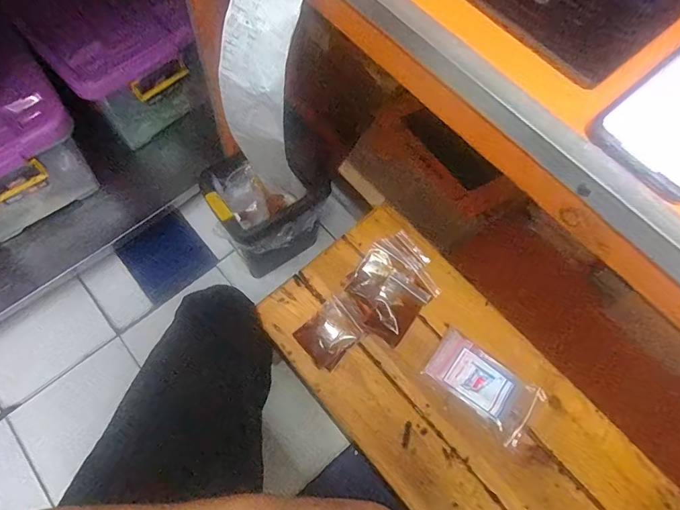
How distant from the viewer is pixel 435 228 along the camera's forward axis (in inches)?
31.03

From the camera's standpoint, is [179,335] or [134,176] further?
[134,176]

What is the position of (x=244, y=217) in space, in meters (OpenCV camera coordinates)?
(-0.206, -0.080, 0.894)

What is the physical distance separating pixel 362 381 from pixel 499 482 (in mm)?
216

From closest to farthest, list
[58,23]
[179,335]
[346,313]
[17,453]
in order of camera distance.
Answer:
[179,335], [346,313], [58,23], [17,453]

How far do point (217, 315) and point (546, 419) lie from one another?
18.98 inches

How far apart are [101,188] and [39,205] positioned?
0.489 feet

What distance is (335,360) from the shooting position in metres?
0.613

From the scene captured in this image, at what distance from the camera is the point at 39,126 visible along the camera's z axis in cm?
80.3

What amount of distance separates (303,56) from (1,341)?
0.949 m

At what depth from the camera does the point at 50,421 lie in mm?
968

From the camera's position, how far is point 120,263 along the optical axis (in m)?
1.049

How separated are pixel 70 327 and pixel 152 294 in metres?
0.209

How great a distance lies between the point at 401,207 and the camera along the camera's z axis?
810mm

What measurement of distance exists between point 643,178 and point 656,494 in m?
0.518

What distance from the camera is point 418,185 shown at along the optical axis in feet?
2.566

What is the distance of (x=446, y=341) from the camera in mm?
631

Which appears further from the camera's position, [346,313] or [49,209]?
[49,209]

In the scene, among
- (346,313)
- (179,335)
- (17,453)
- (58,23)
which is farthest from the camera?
(17,453)

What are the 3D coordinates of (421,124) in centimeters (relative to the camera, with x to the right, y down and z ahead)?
(13.6, -22.3, 73.9)

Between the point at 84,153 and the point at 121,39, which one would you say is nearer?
the point at 121,39

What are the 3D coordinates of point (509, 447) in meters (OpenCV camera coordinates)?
(0.225, 0.258, 0.593)

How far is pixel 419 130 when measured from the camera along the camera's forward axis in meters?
0.745
